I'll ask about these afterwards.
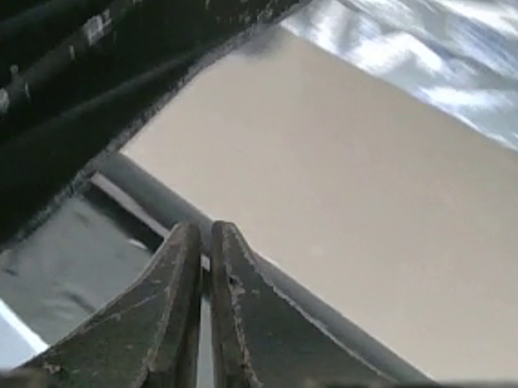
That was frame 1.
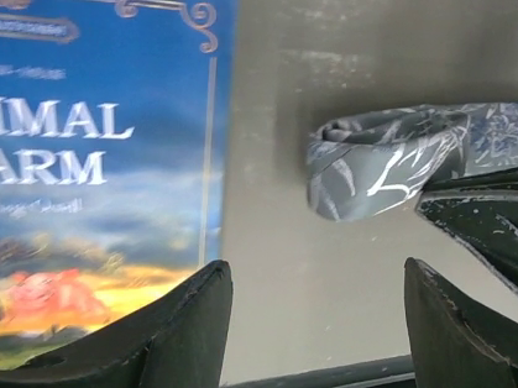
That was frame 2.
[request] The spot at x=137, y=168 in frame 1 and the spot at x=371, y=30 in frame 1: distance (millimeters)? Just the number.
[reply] 145
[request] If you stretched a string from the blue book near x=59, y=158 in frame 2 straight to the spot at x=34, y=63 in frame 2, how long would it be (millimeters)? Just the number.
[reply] 35
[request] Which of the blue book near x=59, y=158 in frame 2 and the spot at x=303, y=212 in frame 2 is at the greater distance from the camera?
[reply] spot at x=303, y=212 in frame 2
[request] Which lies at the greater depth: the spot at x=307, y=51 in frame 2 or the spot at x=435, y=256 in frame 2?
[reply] spot at x=435, y=256 in frame 2
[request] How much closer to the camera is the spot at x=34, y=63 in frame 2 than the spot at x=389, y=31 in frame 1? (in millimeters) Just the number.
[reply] 36
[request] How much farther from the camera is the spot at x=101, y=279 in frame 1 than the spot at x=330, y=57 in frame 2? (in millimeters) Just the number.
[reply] 160
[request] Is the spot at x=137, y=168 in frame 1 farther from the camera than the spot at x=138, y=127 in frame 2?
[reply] yes
